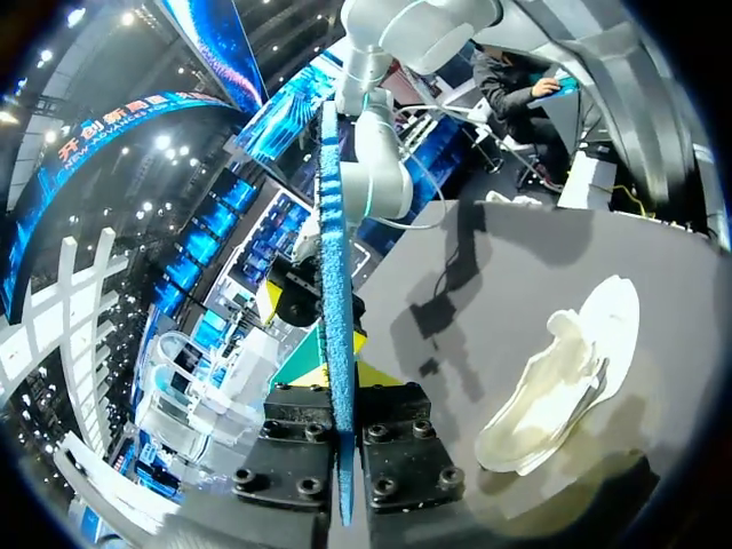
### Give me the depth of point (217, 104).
approximately 361.8 centimeters

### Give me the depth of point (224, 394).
approximately 460.4 centimeters

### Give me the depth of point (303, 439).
approximately 6.3 centimeters

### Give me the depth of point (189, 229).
approximately 550.5 centimeters

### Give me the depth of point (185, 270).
approximately 568.4 centimeters

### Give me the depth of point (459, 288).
approximately 52.8 centimeters

